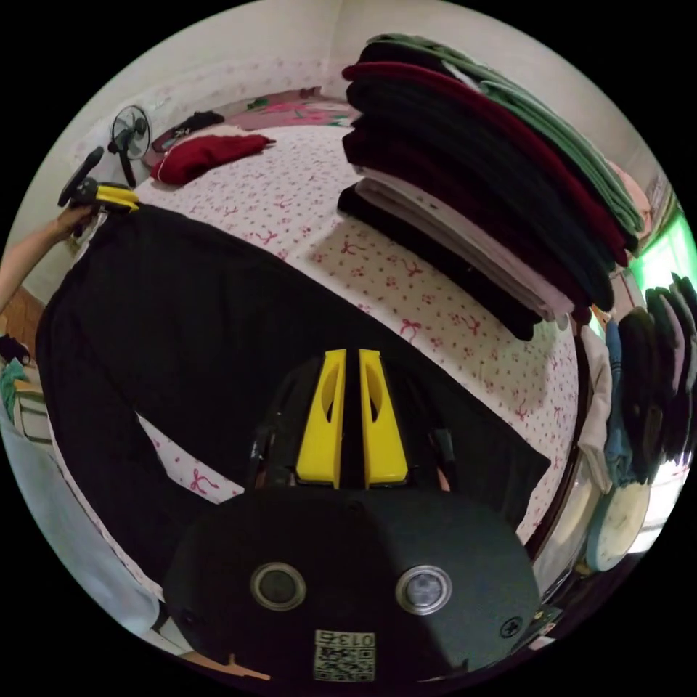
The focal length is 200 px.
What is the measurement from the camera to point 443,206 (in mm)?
170

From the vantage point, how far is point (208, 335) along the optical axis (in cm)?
18.2

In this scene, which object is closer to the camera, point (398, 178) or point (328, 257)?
point (398, 178)

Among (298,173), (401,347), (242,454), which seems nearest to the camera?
(242,454)

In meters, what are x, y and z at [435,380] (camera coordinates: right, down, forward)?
(0.090, 0.028, 0.202)

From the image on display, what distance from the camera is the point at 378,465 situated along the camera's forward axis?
0.203ft

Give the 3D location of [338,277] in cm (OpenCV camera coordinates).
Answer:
(-1.3, -9.0, 23.1)

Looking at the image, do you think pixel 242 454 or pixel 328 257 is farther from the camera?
pixel 328 257

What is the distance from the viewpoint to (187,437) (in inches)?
6.08

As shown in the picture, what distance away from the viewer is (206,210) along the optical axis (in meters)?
0.245

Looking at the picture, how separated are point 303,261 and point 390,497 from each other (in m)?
0.249

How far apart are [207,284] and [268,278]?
77 millimetres

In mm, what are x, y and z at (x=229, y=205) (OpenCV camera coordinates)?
(-201, -246, 252)

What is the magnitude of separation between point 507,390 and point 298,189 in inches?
17.64

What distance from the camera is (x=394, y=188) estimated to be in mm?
185

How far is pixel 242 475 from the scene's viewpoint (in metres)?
0.154

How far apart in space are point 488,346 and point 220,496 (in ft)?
1.175

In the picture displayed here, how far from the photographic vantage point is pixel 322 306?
0.208m

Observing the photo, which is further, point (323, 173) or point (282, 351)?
point (323, 173)

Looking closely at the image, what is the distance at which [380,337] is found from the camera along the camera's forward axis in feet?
0.677

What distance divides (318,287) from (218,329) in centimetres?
11.6

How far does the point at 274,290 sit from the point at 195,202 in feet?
0.988

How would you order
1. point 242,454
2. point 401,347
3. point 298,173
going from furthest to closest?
point 298,173 > point 401,347 > point 242,454
